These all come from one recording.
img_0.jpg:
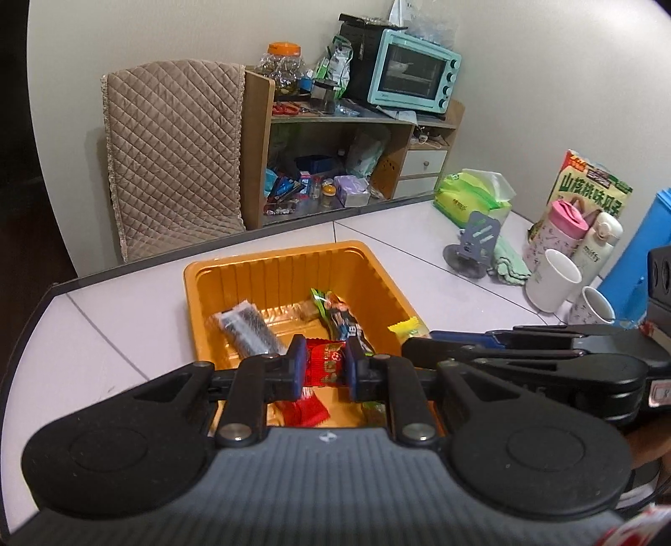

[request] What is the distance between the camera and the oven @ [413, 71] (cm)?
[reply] About 102.7 cm.
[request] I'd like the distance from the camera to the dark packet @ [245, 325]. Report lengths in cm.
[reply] About 31.0 cm.
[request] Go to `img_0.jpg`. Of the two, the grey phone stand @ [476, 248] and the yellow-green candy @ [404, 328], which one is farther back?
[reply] The grey phone stand.
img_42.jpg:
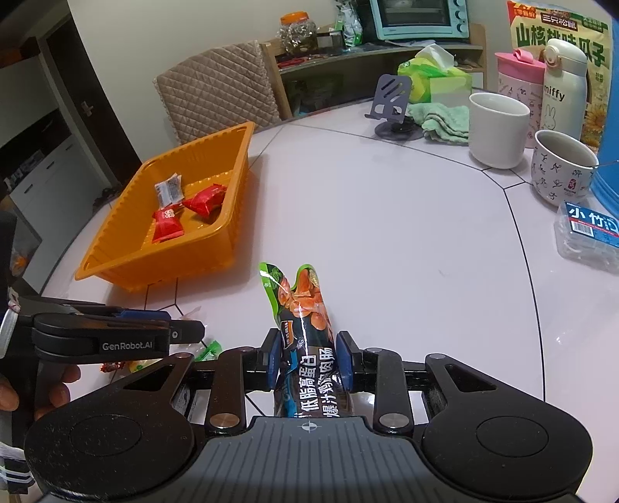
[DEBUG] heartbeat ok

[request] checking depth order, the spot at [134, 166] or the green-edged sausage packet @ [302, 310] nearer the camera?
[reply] The green-edged sausage packet @ [302, 310].
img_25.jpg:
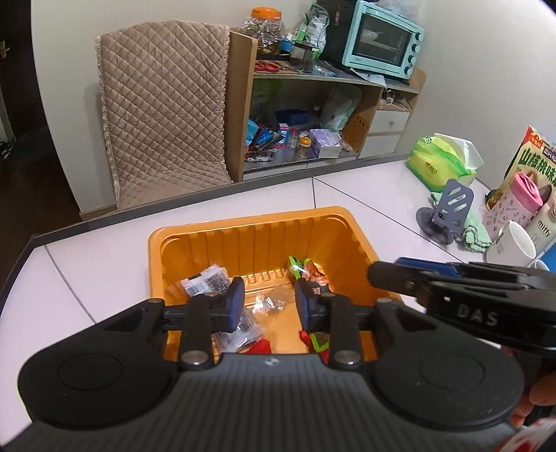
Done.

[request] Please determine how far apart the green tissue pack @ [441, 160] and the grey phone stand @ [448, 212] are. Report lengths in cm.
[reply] About 15.4 cm.
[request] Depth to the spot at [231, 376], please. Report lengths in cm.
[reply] About 5.3 cm.
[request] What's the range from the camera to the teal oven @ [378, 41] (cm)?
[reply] About 84.0 cm.
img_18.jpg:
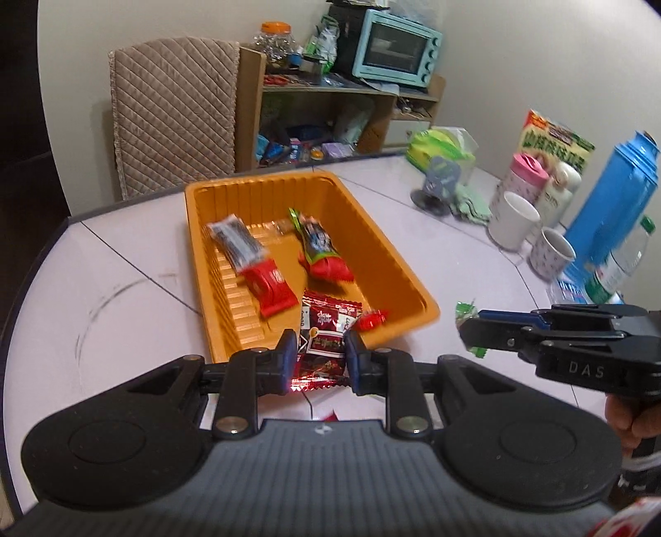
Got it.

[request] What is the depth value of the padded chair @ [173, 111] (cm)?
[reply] About 83.2 cm.
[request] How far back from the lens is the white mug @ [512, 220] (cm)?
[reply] About 47.1 cm.
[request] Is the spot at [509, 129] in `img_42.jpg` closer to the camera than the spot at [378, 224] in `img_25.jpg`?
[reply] Yes.
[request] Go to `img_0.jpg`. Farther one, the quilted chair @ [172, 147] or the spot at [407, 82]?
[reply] The spot at [407, 82].
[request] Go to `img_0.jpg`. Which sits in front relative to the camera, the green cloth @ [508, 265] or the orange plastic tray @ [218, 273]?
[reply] The orange plastic tray.
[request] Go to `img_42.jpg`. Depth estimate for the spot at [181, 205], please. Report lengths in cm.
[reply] About 39.1 cm.
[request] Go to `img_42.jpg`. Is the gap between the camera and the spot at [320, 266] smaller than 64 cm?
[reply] Yes.
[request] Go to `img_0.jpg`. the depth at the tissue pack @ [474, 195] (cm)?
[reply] About 55.6 cm.
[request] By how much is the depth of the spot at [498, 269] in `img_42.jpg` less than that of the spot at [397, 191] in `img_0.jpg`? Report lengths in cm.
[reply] 104.2 cm.
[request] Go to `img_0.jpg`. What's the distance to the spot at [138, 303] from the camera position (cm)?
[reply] About 33.1 cm.
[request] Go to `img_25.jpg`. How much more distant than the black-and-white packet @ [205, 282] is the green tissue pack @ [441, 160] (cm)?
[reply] About 19.1 cm.
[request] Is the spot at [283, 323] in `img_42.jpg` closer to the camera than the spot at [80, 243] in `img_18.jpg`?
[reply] Yes.
